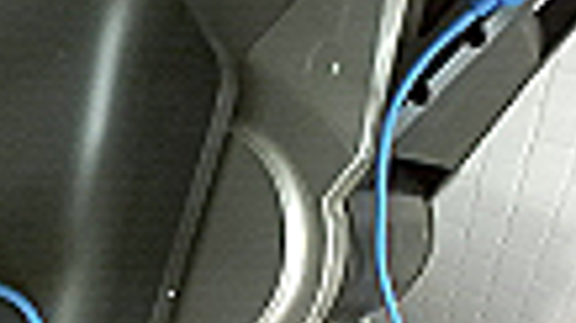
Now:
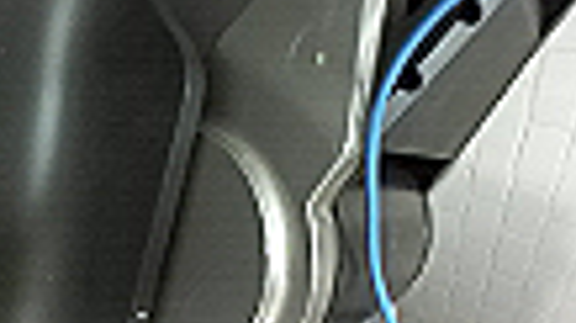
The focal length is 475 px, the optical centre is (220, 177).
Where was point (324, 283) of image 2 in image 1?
[335, 274]
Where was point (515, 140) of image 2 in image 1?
[520, 154]
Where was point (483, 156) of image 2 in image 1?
[488, 168]
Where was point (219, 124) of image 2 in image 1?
[248, 125]
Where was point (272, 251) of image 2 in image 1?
[290, 242]
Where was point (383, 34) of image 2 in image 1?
[398, 51]
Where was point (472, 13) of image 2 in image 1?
[477, 38]
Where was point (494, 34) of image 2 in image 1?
[498, 56]
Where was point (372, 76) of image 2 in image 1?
[387, 88]
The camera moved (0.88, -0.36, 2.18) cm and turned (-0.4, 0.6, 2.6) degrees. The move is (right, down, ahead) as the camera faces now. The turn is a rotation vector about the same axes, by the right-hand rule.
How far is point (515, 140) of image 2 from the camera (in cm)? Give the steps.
In image 1: (520, 154)
Lens distortion: small
With the camera's turn undone = (520, 154) rotated by (0.4, -0.6, -2.6) degrees = (512, 137)
Parallax in x = 512 - 515 = -3 px, too small to triangulate
Depth ~ 93.6 cm
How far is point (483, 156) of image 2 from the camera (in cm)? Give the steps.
In image 1: (488, 168)
Lens distortion: small
With the camera's turn undone = (488, 168) rotated by (0.4, -0.6, -2.6) degrees = (481, 153)
Parallax in y = 153 - 156 = -3 px, too small to triangulate
Depth ~ 100.1 cm
